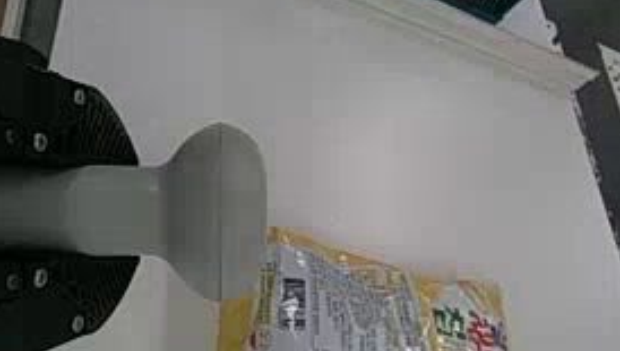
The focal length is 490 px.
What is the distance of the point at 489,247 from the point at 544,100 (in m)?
0.255

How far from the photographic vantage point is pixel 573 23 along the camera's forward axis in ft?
8.409

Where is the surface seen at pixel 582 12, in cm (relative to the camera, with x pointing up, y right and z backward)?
(85.2, 142.8, -267.4)

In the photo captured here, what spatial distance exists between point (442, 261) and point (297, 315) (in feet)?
0.644

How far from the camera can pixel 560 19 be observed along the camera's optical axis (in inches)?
98.99

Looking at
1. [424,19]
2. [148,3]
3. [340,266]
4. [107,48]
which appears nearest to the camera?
[340,266]

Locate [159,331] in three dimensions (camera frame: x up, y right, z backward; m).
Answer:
(-0.094, -0.090, -0.285)

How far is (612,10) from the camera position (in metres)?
2.880

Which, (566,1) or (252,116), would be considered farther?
(566,1)

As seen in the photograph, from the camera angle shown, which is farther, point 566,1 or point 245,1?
point 566,1

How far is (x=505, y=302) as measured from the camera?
444 millimetres

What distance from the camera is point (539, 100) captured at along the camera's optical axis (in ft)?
2.022

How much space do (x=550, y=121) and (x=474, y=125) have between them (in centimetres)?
14.1

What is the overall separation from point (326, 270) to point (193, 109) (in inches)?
6.40

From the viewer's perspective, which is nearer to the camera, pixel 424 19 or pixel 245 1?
pixel 245 1

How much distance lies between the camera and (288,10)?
0.473 meters

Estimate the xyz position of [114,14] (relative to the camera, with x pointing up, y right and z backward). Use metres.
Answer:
(0.123, -0.150, -0.378)

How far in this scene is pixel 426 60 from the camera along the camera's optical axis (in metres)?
0.542

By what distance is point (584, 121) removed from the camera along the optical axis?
2.213 meters

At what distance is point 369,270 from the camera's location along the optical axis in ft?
1.080

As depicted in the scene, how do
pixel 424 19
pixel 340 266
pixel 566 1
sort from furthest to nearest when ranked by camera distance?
pixel 566 1, pixel 424 19, pixel 340 266

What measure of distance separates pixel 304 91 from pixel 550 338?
0.320 metres

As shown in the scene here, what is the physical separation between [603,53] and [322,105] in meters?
2.672
